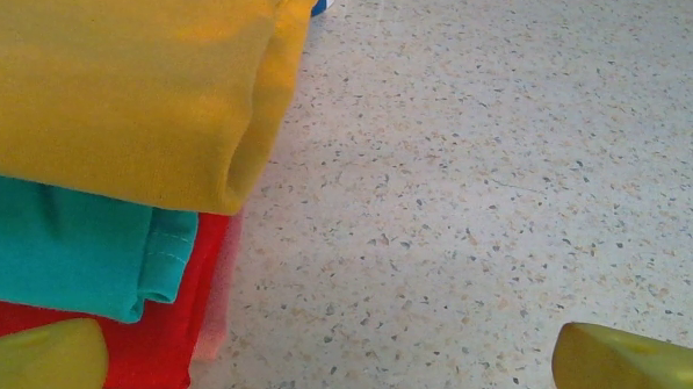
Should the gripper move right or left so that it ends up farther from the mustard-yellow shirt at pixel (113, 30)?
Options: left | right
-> right
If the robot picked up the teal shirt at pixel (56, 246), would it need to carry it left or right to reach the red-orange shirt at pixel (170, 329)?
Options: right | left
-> right
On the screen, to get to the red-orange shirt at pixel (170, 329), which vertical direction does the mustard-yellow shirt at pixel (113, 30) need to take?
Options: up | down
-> down
